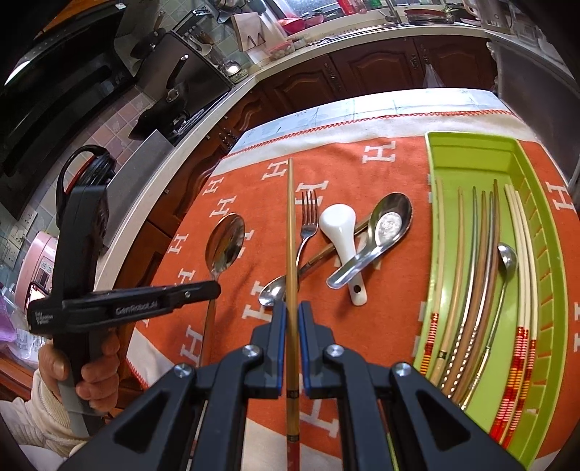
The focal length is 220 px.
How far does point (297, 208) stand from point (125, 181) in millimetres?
468

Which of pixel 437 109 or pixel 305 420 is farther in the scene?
pixel 437 109

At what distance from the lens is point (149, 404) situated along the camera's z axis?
0.047m

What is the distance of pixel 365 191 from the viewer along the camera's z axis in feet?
0.794

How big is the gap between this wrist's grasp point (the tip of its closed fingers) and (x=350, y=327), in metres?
0.072

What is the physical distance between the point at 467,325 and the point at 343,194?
7.72 inches

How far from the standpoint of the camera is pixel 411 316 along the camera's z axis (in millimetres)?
153

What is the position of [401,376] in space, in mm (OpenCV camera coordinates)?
(39, 45, 62)

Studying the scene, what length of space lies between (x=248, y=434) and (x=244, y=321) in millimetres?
124

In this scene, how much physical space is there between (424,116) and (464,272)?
269 millimetres

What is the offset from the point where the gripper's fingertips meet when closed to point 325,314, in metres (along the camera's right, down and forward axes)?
(0.030, 0.022, 0.062)

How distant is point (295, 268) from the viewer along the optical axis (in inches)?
5.25

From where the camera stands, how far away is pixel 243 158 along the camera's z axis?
45.5 centimetres

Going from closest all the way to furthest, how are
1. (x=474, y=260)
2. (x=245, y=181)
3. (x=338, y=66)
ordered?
(x=474, y=260), (x=245, y=181), (x=338, y=66)

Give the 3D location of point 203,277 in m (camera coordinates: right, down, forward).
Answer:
(-0.127, 0.040, 0.302)

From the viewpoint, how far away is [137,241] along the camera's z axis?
43.1 cm

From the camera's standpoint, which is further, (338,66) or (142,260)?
(338,66)

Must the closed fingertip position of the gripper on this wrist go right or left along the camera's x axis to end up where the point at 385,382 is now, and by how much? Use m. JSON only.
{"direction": "right", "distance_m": 0.033}

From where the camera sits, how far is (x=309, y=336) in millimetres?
90

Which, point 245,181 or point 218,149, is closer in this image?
point 245,181

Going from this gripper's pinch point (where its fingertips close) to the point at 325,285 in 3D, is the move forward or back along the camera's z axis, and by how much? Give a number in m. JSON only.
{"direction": "forward", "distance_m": 0.077}

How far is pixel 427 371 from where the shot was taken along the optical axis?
0.121 meters

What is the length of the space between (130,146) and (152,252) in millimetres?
751

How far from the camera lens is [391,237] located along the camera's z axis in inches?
7.53

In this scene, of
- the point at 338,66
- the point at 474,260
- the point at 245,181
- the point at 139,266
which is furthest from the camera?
the point at 338,66

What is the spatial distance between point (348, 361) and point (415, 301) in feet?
0.382

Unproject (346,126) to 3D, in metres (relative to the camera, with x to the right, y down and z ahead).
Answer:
(0.096, -0.213, 0.333)
